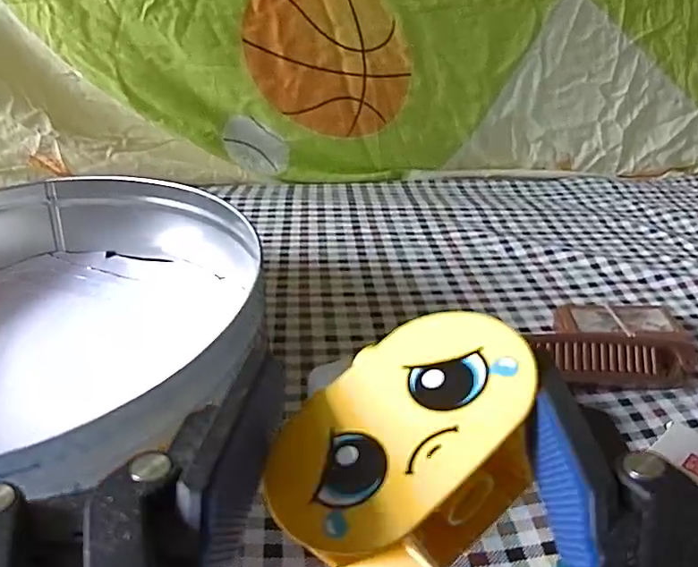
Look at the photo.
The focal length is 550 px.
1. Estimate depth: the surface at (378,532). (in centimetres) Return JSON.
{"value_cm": 8.9}
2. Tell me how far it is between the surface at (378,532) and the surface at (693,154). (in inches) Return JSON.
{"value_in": 25.5}
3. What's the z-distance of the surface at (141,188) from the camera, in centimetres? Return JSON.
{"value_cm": 32.4}
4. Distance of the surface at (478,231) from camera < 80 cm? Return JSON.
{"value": true}
